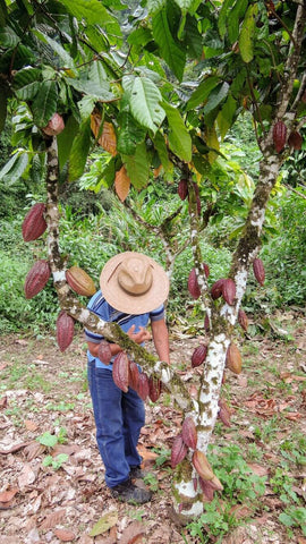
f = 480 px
Q: How far away from the viewer does the green leaf at (168,44) sit?
Options: 4.03 meters | 2.03 meters | 8.03 meters | 1.02 meters
A: 2.03 meters
Q: How long is the cacao pod at (65,330) physically?
Options: 0.17 meters | 0.39 meters | 0.12 meters | 0.26 meters
A: 0.17 meters
Q: Tell me the width of the blue jeans at (116,424) in the real world.
Options: 1.48 meters | 0.68 meters | 0.31 meters | 3.25 meters
A: 0.31 meters
Q: Does the straw hat at (134,283) stretch wider than 0.14 meters?
Options: No | Yes
A: Yes
Q: Any idea how wide the farmer at (112,404) is?
Options: 0.73 meters | 0.50 meters
A: 0.50 meters
Q: Determine the physical width of the cacao pod at (65,330).
Options: 0.08 meters | 0.04 meters
A: 0.08 meters
